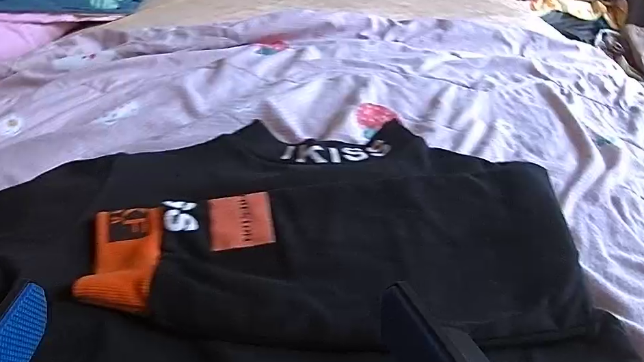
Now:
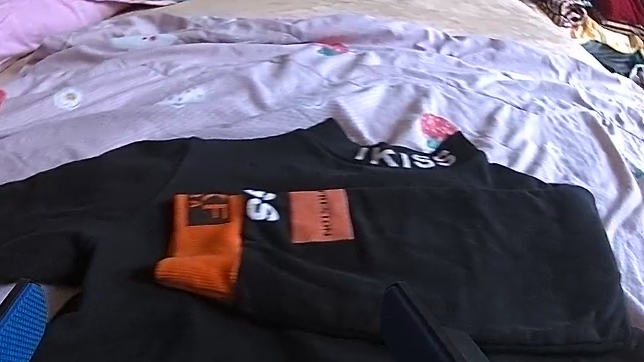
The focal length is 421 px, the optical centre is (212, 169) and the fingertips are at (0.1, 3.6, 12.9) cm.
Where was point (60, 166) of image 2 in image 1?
out of view
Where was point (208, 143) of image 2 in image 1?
[132, 158]
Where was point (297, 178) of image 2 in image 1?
[221, 184]
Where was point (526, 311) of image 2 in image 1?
[466, 304]
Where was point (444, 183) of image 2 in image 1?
[376, 174]
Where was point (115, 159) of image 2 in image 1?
[45, 182]
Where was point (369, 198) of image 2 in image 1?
[292, 198]
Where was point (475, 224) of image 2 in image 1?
[408, 214]
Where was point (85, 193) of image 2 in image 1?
[17, 218]
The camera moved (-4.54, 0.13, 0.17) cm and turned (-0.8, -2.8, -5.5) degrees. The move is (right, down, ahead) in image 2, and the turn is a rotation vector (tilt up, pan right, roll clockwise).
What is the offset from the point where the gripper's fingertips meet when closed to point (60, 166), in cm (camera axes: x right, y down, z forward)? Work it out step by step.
In image 1: out of view, so can't triangulate
Depth ≈ 34.9 cm
Right of the camera ≈ -13.2 cm
Down from the camera ≈ -0.2 cm
Offset = (right, down, depth) - fingertips = (-13.2, -0.2, 34.9) - (0.1, 3.6, 12.9) = (-13.3, -3.8, 22.0) cm
Between the fingers? no
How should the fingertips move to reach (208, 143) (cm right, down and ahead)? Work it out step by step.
In image 1: (132, 158)
Lens distortion: small
With the camera's turn undone = (132, 158) rotated by (0.8, 2.8, 5.5) degrees = (155, 146)
Parallax in x = 155 - 208 = -53 px
Pixels from centre = 155 - 212 = -57 px
Depth = (focal length * move right - pixels from centre * move ahead) / parallax = (421 * (-4.54) - (-57) * 0.17) / (-53) = (-1911.34 - (-9.69)) / (-53) = -1901.65 / (-53) = 35.9 cm
Right of the camera = (x - centre x) * depth / focal length = (208 - 212) * 35.9 / 421 = -0.3 cm
Down from the camera = (y - centre y) * depth / focal length = (143 - 169) * 35.9 / 421 = -2.2 cm
Offset = (right, down, depth) - fingertips = (-0.3, -2.2, 35.9) - (0.1, 3.6, 12.9) = (-0.4, -5.8, 23.0) cm
Between the fingers? no
